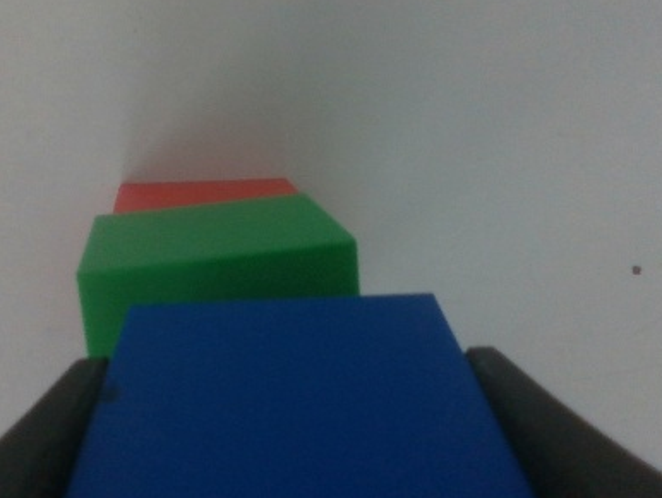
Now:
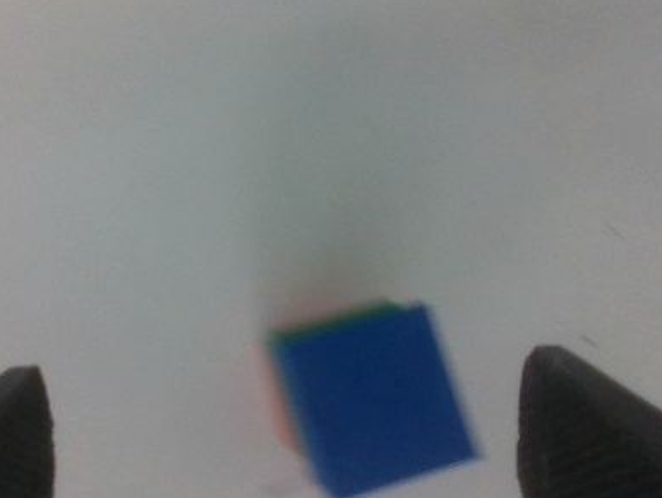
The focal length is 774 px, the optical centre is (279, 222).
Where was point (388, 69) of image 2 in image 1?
out of view
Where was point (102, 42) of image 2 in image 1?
out of view
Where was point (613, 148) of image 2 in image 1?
out of view
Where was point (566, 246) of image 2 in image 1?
[642, 90]
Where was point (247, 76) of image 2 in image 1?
out of view
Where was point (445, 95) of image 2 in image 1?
out of view
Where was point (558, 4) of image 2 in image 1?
out of view
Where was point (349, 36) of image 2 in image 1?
out of view
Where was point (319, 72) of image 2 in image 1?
out of view
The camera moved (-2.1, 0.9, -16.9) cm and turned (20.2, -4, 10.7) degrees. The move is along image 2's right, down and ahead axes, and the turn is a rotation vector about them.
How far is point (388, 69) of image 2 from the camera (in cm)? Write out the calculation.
Match in image 1: out of view, so can't triangulate
Depth by eye: about 41.9 cm
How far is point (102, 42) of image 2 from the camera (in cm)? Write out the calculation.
Match in image 1: out of view, so can't triangulate
Depth by eye: about 41.0 cm
